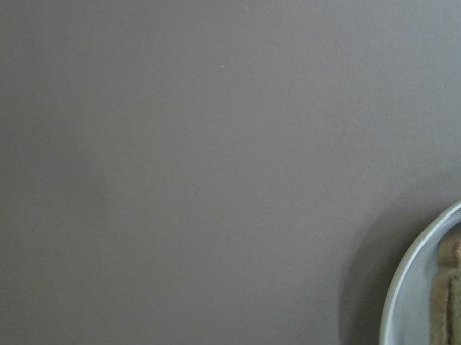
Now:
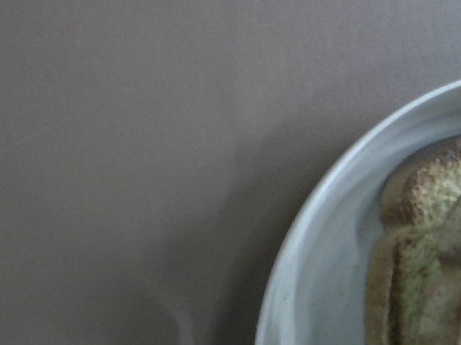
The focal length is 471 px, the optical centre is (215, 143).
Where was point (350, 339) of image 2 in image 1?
[422, 330]
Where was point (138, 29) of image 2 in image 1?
[309, 165]
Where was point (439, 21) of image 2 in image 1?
out of view
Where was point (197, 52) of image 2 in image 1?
[339, 175]
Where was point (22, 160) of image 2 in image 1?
[254, 239]
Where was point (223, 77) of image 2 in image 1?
[352, 188]
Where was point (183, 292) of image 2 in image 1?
[334, 307]
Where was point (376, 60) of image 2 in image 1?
[432, 173]
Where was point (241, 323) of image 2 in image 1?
[364, 323]
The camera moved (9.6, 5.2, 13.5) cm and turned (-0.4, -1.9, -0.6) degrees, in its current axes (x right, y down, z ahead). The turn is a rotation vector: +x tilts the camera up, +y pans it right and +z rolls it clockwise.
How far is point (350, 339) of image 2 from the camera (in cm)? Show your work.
Match in image 1: (422, 330)
Lens distortion: small
Without the rotation = (422, 330) rotated by (0.4, 1.9, 0.6) degrees = (438, 331)
Disparity in x = 438 - 350 = 88 px
Pixels from centre = 438 - 215 = 223 px
Depth = (focal length * move right - pixels from centre * move ahead) / disparity = (471 * 9.6 - 223 * 13.5) / 88 = (4521.6 - 3010.5) / 88 = 1511.1 / 88 = 17.2 cm
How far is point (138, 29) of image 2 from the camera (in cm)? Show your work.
Match in image 1: (309, 165)
Lens distortion: small
Without the rotation = (309, 165) rotated by (0.4, 1.9, 0.6) degrees = (325, 163)
Disparity in x = 325 - 138 = 187 px
Pixels from centre = 325 - 215 = 110 px
Depth = (focal length * move right - pixels from centre * move ahead) / disparity = (471 * 9.6 - 110 * 13.5) / 187 = (4521.6 - 1485) / 187 = 3036.6 / 187 = 16.2 cm
